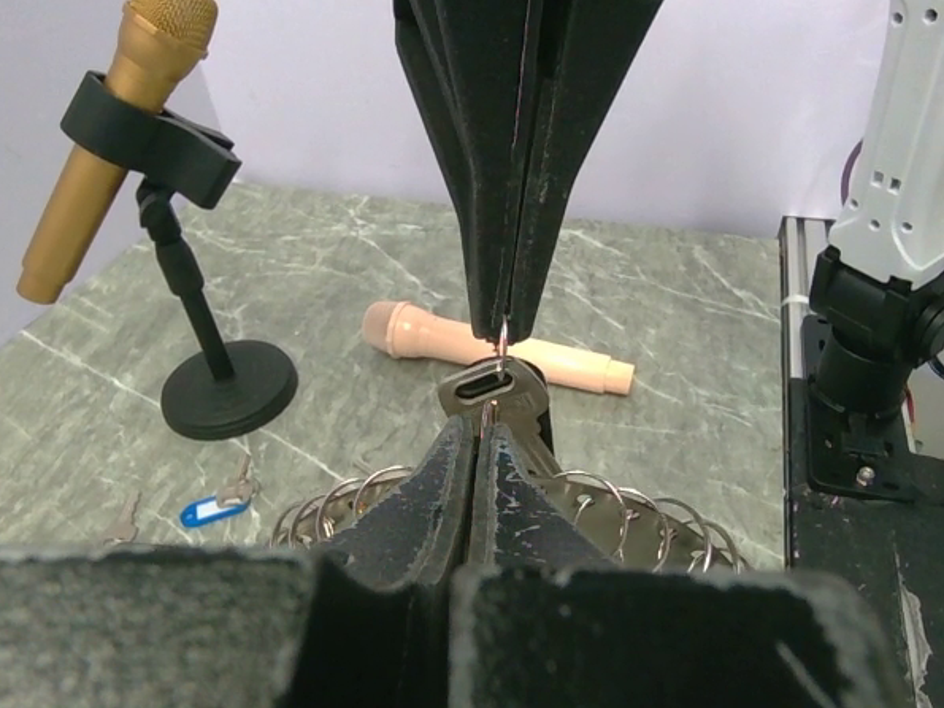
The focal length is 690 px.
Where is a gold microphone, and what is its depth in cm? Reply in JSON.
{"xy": [168, 19], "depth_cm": 39.8}
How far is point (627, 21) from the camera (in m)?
0.111
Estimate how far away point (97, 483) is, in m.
0.514
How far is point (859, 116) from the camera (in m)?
0.679
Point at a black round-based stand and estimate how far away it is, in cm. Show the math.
Position in the image: (216, 408)
Edges: (162, 414), (294, 368)
Size in pixels = √((294 − 162)² + (414 − 368)²) = 140 px
Real size ≈ 10.9 cm
Depth = focal length × real size ÷ size in pixels = 690 × 10.9 ÷ 140 = 53.7 cm
